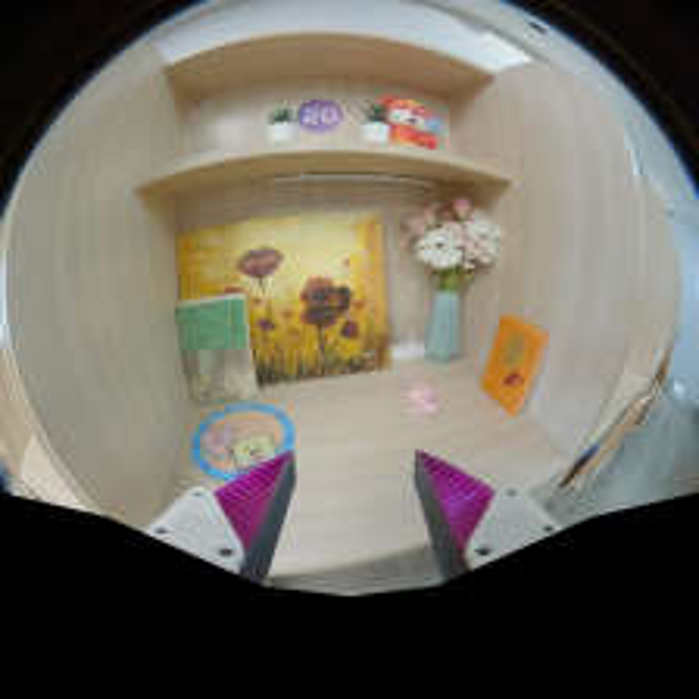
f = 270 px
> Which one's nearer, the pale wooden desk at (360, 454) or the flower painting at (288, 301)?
Of the pale wooden desk at (360, 454) and the flower painting at (288, 301), the lower depth value goes to the pale wooden desk.
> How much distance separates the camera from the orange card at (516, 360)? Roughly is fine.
From the lens, the orange card at (516, 360) is about 50 centimeters away.
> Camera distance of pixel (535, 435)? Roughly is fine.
The camera is separated from pixel (535, 435) by 44 centimeters.
